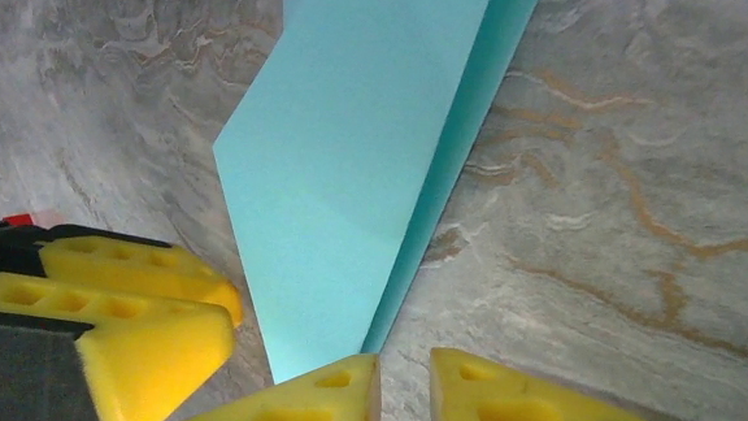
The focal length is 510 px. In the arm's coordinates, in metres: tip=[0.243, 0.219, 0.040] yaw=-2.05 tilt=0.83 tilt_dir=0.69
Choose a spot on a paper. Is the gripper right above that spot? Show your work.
Paper: pixel (374, 131)
Where the gripper would land: (487, 331)
Gap right in the picture: about -0.027 m
Gap up in the picture: about 0.043 m
Picture right, in the arm's axes = (cos(yaw), sin(yaw)) = (cos(-2.05), sin(-2.05)) = (-0.461, -0.887)
Picture up, in the arm's axes = (-sin(yaw), cos(yaw)) = (0.887, -0.461)
Move = gap right * picture right + gap up * picture up = -0.027 * (-0.461, -0.887) + 0.043 * (0.887, -0.461) = (0.051, 0.004) m
Target = tip + move = (0.243, 0.219) + (0.051, 0.004) = (0.294, 0.223) m
Length of the move = sqrt(0.051^2 + 0.004^2) = 0.051 m
Lined up (within 0.02 m)? 0.051 >= 0.02, so no
